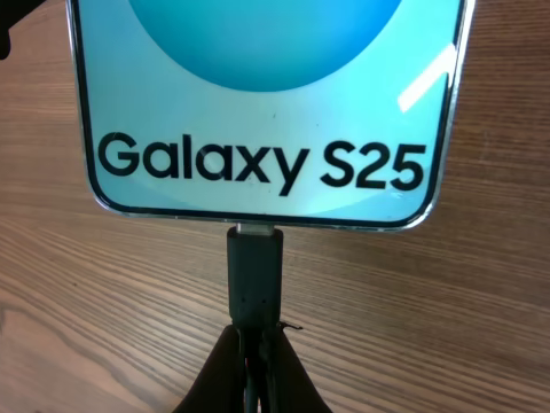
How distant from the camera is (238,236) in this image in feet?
0.270

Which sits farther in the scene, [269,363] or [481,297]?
[481,297]

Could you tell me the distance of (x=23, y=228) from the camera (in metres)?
0.411

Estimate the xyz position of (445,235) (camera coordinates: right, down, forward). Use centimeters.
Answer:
(10.2, 1.8, 22.9)

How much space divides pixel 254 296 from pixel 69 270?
36.6 centimetres

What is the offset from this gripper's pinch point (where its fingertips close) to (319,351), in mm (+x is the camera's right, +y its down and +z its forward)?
(37, 69, 173)

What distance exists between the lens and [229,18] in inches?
2.49

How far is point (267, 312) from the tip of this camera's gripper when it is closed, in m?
0.013

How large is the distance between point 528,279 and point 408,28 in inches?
8.04

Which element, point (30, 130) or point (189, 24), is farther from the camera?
point (30, 130)

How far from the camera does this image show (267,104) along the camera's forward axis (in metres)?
0.067

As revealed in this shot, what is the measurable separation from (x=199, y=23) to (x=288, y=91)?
0.063 feet

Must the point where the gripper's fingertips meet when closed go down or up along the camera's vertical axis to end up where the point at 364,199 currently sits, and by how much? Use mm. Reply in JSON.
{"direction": "up", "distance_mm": 36}

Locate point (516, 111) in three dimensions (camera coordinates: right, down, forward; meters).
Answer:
(0.132, -0.052, 0.210)

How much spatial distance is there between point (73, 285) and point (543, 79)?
0.424 m

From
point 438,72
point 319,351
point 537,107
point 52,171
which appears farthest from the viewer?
point 52,171

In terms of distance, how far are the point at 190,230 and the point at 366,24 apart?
266 millimetres

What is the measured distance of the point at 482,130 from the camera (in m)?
0.217

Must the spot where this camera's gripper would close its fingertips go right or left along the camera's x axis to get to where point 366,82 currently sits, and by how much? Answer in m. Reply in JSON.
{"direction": "right", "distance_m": 0.021}

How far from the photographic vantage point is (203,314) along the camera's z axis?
0.310 m

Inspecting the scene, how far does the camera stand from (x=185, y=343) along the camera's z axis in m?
0.320

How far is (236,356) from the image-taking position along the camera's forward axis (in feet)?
0.242

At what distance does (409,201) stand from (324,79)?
1.06 inches

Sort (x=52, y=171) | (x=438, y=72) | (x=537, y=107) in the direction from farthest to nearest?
(x=52, y=171) → (x=537, y=107) → (x=438, y=72)

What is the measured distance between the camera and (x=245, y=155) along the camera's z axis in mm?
70

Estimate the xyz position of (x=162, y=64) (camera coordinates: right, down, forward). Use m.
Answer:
(-0.021, -0.026, 0.066)

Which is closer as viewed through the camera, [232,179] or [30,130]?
[232,179]
